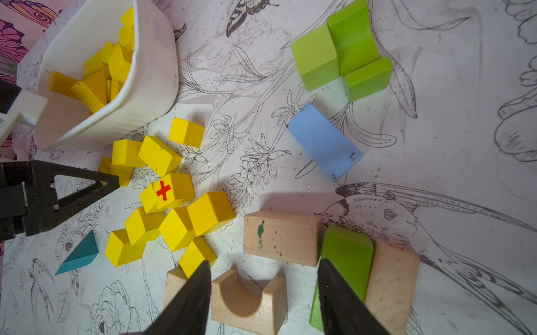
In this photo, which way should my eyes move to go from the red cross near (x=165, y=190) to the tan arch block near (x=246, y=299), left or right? right
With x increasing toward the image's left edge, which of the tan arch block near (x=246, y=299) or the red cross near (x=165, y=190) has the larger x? the red cross
